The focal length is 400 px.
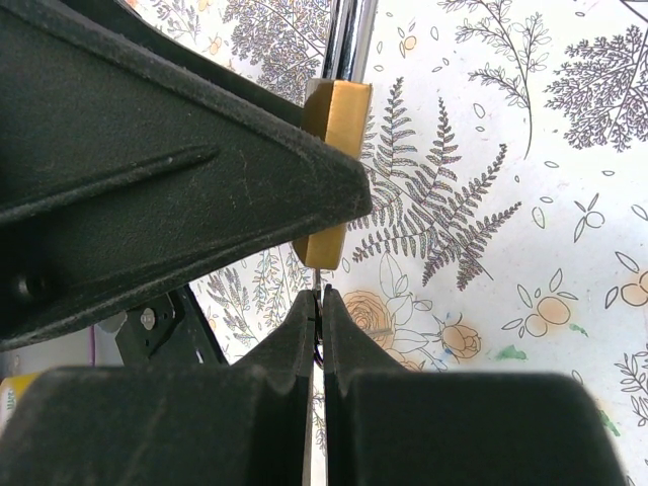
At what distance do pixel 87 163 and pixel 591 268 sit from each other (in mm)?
181

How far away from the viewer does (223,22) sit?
31.9cm

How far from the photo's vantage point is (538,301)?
175mm

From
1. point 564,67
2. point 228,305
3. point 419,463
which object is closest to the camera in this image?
point 419,463

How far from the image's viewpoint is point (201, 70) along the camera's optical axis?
13.1 centimetres

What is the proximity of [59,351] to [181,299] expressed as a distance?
0.278m

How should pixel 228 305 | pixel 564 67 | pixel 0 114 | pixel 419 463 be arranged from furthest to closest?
pixel 228 305 → pixel 564 67 → pixel 0 114 → pixel 419 463

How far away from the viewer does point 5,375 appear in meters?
0.627

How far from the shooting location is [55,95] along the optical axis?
7.1cm

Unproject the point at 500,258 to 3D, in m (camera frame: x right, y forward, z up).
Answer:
(0.082, 0.185, -0.005)

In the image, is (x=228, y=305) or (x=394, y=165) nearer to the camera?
(x=394, y=165)

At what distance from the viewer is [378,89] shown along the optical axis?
0.749 feet

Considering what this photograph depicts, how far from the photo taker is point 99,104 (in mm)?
73

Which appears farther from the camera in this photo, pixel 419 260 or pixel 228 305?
pixel 228 305

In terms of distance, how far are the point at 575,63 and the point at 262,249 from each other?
0.545ft

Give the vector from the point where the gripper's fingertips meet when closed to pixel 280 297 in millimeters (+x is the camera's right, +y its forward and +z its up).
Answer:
(-28, 119, -14)

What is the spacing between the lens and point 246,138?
0.264 ft

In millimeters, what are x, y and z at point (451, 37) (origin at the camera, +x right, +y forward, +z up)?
(65, 203, 108)

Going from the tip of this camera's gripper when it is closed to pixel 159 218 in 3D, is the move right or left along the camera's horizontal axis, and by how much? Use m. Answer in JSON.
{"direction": "left", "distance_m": 0.033}

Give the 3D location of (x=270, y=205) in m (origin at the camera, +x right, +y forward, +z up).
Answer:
(-0.012, 0.087, 0.009)

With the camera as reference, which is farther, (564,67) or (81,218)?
(564,67)

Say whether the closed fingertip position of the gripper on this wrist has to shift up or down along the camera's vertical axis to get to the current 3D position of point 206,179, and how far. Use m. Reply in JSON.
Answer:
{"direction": "up", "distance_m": 0.033}

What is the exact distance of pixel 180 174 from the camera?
0.081 meters

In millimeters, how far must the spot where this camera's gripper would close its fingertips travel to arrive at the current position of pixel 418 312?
79

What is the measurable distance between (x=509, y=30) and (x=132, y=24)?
0.164 m

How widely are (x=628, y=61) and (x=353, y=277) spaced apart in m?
0.159

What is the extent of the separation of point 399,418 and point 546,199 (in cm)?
17.3
